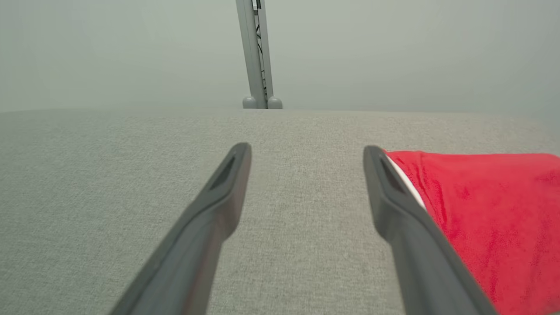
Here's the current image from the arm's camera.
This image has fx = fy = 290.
> Work out whether the point at (416,64) or the point at (520,154) is the more distant one.
1. the point at (520,154) 2. the point at (416,64)
2. the point at (416,64)
> Please give distance of the point at (334,47) from the point at (307,293).
1. 0.32 m 2. 0.58 m
2. 0.58 m
> Along the viewing direction, how far away is the point at (414,61)?
1. 0.25 m 2. 0.40 m 3. 0.63 m
3. 0.63 m
